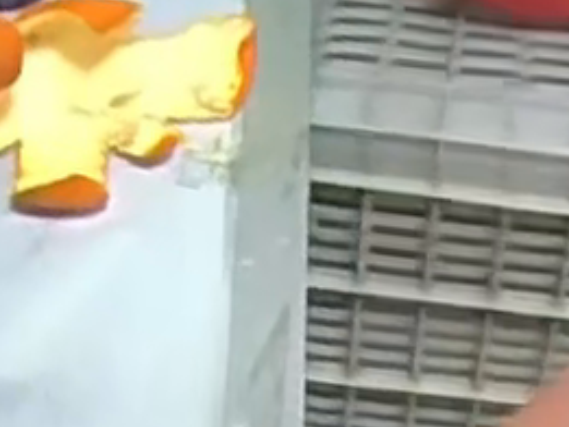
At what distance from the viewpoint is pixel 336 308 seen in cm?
93.3

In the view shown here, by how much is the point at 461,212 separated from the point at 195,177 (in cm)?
31.5

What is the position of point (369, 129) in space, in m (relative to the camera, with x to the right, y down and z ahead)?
(0.045, -0.044, 0.846)

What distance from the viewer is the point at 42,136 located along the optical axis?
577mm

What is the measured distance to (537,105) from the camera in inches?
33.36

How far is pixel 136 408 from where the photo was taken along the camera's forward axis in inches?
19.65

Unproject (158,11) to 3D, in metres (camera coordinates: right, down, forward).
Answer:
(-0.052, -0.083, 0.667)

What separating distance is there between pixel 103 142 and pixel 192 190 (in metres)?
0.04

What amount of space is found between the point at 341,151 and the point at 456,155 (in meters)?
0.06

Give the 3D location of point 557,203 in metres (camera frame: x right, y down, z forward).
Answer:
(0.145, -0.005, 0.852)

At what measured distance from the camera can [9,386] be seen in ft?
1.66

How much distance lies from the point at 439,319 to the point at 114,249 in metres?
0.41

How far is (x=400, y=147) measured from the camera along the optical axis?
845 millimetres

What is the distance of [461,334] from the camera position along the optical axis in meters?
0.93

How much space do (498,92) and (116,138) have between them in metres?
0.32

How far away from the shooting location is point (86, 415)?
498 millimetres

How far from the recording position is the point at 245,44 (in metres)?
0.62

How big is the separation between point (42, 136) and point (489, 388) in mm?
452
